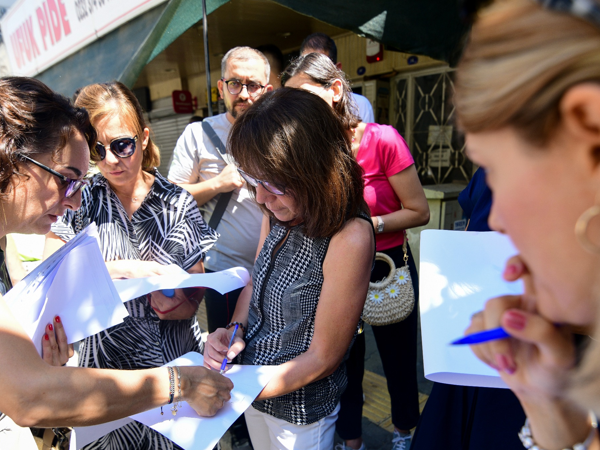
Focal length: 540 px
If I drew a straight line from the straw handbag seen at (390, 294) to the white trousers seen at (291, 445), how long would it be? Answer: Roughly 58.6 centimeters in a straight line.
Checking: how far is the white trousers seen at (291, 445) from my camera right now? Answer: The depth is 118.4 centimeters.
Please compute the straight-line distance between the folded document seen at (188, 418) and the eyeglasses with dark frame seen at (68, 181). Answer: Best guess: 53.0 centimeters.
